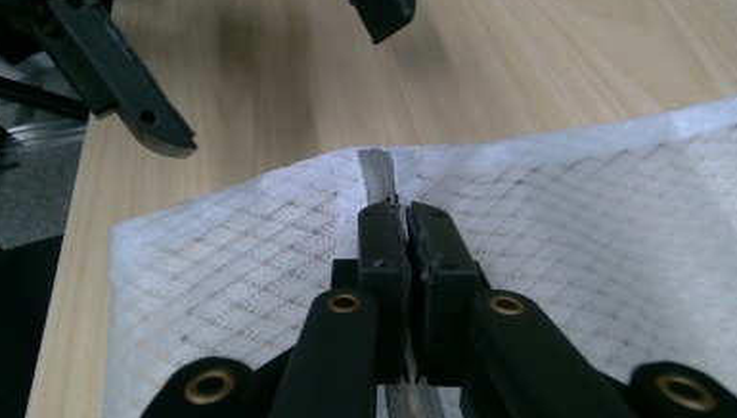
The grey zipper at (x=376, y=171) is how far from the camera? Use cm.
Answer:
Roughly 11.2 centimetres.
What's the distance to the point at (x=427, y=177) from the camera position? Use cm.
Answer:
Roughly 14.1 centimetres.
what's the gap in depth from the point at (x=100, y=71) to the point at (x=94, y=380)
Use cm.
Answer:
Roughly 4.2 centimetres.
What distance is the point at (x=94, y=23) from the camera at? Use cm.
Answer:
Roughly 9.0 centimetres.
